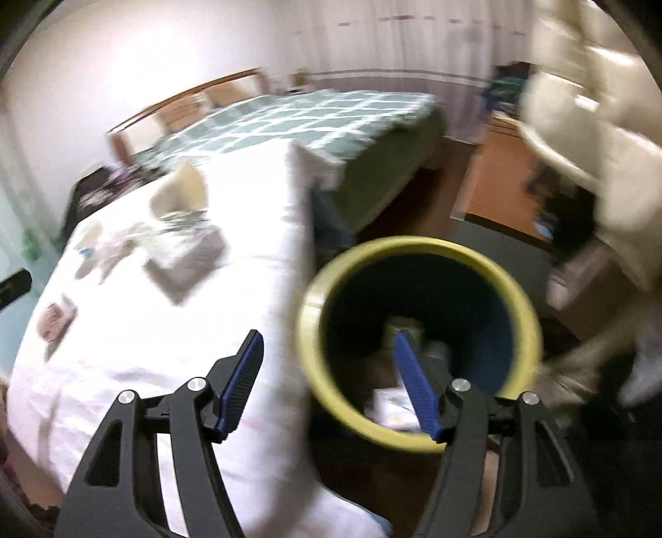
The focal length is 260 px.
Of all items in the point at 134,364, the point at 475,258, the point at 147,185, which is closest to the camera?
the point at 134,364

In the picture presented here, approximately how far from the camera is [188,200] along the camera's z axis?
28.7cm

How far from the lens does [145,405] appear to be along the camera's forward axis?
0.06 m

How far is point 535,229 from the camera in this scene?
0.44 m

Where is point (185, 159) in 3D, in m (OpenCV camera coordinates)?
(-0.850, -0.671, 1.236)

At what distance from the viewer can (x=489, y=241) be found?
19.90 inches

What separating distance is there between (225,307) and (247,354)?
117 millimetres

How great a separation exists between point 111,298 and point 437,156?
2503 mm

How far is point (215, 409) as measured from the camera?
0.07m

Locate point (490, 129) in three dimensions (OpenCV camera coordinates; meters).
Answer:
(0.845, -0.740, 0.965)

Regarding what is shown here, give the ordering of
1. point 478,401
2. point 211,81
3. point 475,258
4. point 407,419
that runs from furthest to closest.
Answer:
point 211,81, point 475,258, point 407,419, point 478,401

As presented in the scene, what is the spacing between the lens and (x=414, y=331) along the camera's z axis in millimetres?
329

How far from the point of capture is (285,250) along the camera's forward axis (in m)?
0.25

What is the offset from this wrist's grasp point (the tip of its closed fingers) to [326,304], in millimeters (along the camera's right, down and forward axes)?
(-2, -4, 120)

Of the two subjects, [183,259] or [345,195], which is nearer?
[183,259]

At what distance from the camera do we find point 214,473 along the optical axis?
0.136ft

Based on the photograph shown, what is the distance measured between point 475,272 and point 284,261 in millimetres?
212

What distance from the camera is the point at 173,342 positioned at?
7.04 inches

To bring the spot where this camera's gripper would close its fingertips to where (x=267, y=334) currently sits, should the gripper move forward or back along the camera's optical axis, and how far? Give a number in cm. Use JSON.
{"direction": "forward", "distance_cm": 5.3}

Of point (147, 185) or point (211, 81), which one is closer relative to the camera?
point (147, 185)

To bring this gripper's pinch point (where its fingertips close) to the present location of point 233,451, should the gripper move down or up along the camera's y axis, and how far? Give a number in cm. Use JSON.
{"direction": "down", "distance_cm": 7.4}

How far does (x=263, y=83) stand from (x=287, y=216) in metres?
3.19

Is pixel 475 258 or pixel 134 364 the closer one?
pixel 134 364

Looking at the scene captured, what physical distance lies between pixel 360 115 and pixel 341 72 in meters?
2.08

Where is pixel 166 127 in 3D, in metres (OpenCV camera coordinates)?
(-1.498, -1.339, 1.728)

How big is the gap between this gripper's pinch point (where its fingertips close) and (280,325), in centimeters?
7.9

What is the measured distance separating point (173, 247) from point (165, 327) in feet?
0.26
